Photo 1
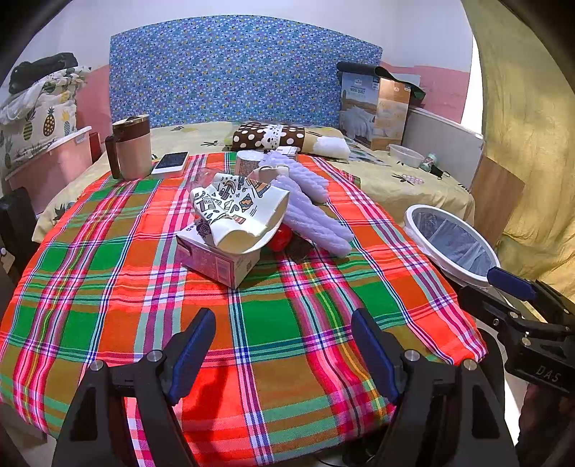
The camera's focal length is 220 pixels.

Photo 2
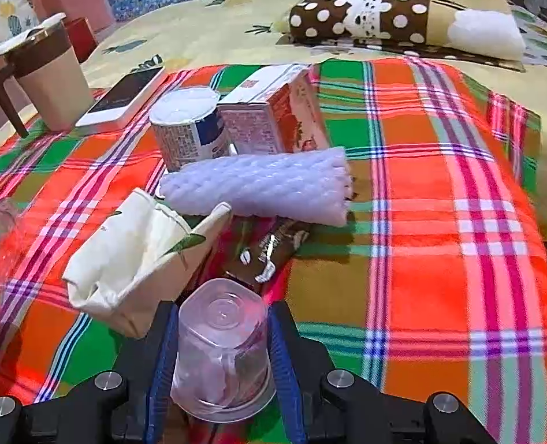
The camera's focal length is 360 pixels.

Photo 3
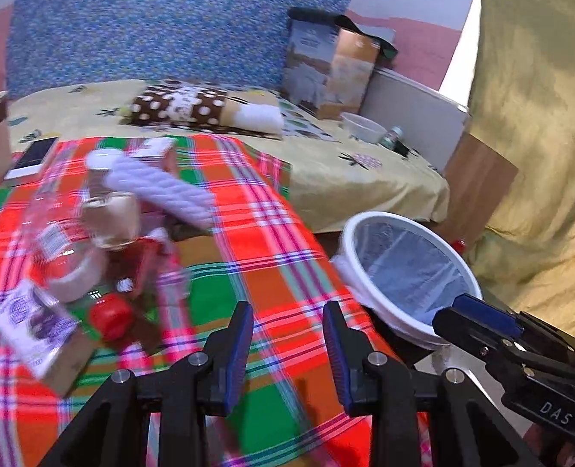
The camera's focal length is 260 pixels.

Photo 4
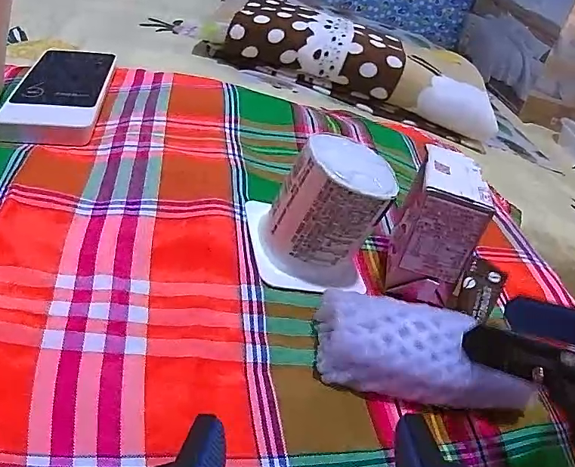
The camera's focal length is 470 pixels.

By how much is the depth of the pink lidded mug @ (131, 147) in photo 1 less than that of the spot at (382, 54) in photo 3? 81.4 centimetres.
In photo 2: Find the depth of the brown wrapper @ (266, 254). 18.4 centimetres.
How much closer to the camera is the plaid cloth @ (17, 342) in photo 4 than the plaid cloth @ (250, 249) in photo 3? 11.3 centimetres.
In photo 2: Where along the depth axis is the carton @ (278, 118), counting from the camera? 18.5 centimetres.
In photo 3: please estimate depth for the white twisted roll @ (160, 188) 21.3 centimetres.
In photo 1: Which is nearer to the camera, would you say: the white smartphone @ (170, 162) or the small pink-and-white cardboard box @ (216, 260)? The small pink-and-white cardboard box.
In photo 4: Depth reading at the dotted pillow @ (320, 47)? 68.4 centimetres.
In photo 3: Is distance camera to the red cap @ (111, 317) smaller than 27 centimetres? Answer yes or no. Yes.
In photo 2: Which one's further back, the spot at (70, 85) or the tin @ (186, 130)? The spot at (70, 85).
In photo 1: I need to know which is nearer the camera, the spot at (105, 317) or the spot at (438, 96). The spot at (105, 317).
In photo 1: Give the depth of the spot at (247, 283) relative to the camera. 20.8 centimetres.
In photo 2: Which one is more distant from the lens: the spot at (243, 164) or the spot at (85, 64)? The spot at (85, 64).
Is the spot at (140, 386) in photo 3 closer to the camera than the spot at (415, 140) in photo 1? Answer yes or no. Yes.
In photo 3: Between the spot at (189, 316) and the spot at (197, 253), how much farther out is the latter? 5.0 centimetres.
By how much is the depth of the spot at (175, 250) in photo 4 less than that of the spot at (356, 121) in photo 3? 100.9 centimetres.
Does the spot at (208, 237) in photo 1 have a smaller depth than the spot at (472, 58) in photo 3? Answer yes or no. Yes.
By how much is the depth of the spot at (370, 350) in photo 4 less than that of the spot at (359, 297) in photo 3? 9.0 centimetres.
